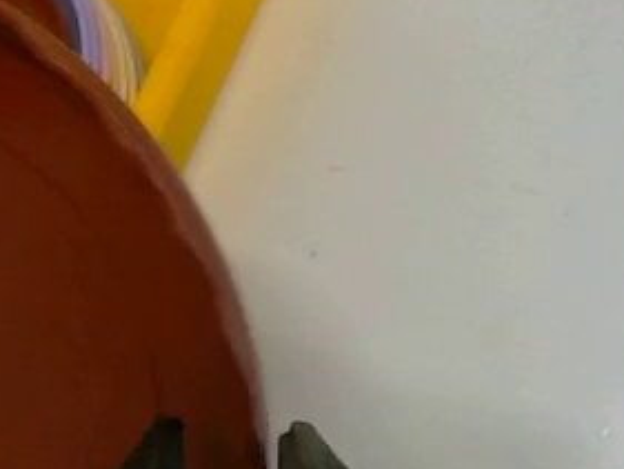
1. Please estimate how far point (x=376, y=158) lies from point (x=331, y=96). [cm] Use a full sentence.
Point (x=376, y=158) and point (x=331, y=96) sit about 3.7 cm from each other.
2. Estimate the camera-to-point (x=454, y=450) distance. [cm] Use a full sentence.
The range from the camera to point (x=454, y=450) is 33.4 cm.
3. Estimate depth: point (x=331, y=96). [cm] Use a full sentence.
From the lens, point (x=331, y=96) is about 39.6 cm away.
